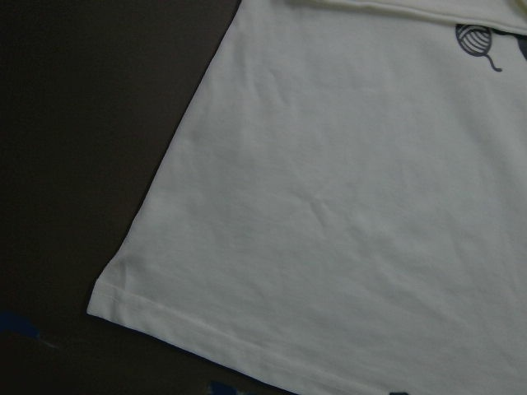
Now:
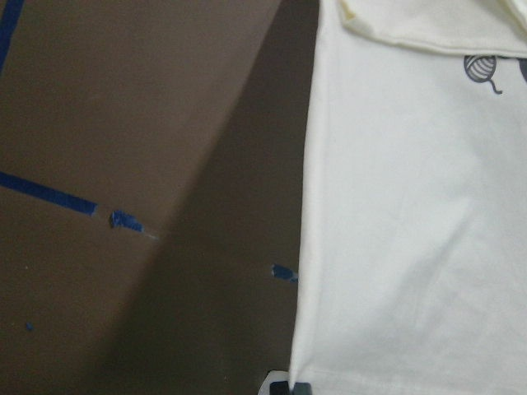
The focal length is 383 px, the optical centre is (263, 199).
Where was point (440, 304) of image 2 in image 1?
out of view
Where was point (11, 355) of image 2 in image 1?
out of view
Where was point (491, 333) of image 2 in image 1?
out of view
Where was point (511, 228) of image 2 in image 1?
out of view
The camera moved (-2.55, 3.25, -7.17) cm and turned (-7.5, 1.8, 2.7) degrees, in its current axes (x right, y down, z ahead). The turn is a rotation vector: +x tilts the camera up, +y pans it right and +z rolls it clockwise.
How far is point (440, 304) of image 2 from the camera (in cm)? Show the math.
In image 1: out of view, so can't triangulate
Depth ≈ 30.5 cm
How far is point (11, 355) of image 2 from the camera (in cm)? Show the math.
In image 1: out of view, so can't triangulate
Depth ≈ 27.1 cm
